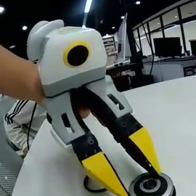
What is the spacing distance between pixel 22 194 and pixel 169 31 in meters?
4.84

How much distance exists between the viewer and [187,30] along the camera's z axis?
3.33 m

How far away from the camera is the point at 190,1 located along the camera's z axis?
2.88 meters

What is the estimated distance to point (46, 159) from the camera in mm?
270

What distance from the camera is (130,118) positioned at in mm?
153

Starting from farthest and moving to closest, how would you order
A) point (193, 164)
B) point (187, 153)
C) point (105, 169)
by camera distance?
1. point (187, 153)
2. point (193, 164)
3. point (105, 169)

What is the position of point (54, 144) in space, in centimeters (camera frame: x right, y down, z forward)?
(-10.2, 9.6, 32.3)

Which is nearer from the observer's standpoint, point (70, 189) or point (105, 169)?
point (105, 169)

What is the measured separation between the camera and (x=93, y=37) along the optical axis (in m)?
0.15

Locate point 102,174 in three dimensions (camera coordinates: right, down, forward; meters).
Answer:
(0.001, 0.061, 0.115)

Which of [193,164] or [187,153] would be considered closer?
[193,164]

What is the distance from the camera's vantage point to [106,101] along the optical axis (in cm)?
16.9

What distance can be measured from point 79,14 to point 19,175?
14.274 feet

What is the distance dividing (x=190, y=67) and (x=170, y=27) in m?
2.80

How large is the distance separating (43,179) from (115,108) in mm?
163

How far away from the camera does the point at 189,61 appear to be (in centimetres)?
175.9

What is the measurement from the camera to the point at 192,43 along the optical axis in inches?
106.00
